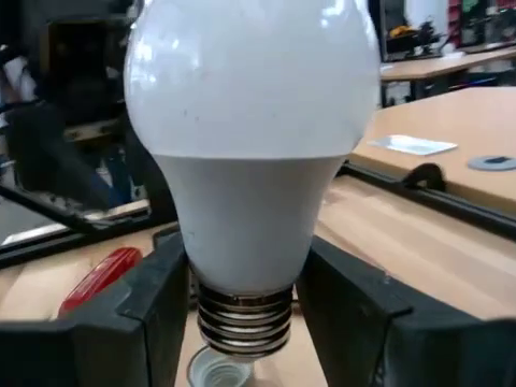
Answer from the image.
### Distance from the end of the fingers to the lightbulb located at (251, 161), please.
~2.0 in.

